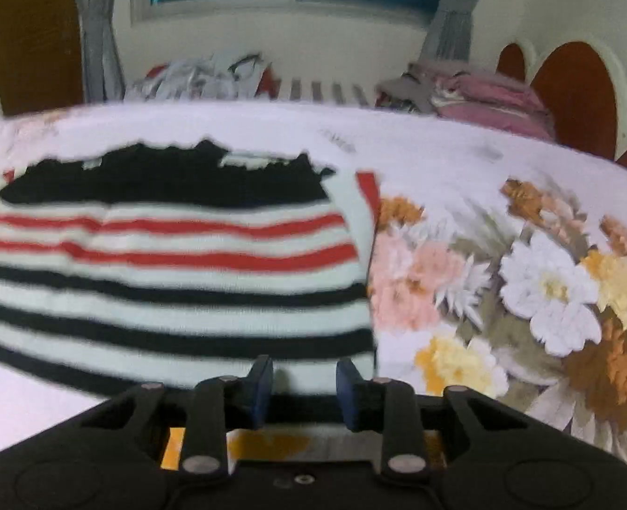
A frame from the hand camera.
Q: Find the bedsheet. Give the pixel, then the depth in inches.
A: x=548, y=292, 10.1 inches
